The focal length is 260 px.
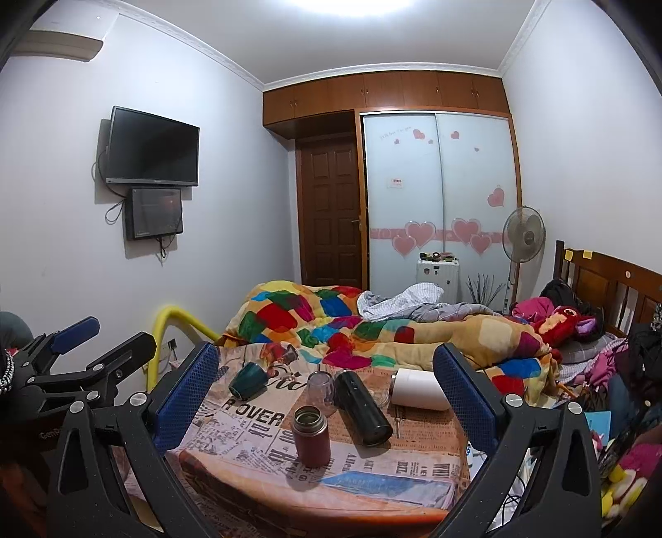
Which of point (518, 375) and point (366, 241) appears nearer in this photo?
point (518, 375)

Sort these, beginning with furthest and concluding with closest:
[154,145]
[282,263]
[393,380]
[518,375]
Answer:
[282,263] → [154,145] → [518,375] → [393,380]

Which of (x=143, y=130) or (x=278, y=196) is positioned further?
(x=278, y=196)

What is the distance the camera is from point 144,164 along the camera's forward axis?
1.082 meters

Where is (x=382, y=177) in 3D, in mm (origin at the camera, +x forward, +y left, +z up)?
(2212, -544, 888)

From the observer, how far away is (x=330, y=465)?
1.197 feet

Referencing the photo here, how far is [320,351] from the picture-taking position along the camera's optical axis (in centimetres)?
97.3

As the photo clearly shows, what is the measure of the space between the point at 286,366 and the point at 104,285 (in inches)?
41.80

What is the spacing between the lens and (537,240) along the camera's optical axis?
1.395 metres

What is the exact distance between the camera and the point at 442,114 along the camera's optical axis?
1865 mm

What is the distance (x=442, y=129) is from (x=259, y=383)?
243.1 centimetres

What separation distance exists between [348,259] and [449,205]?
1.412 meters

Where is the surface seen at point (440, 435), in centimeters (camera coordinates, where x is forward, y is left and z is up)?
(39.4, -23.1, -32.1)

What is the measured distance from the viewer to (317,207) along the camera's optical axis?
310.5 cm

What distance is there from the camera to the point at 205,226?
5.772 ft

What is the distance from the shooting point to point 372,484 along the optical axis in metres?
0.314

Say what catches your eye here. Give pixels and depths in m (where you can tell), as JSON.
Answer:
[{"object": "black flask", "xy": [363, 408], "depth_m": 0.442}, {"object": "newspaper-print cloth", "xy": [372, 468], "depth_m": 0.350}, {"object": "dark green cup", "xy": [248, 380], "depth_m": 0.561}, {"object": "red-brown flask", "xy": [310, 437], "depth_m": 0.335}, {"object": "white flask", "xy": [418, 389], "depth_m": 0.460}, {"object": "clear glass", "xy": [321, 387]}]

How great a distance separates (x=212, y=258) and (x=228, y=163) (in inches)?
32.76
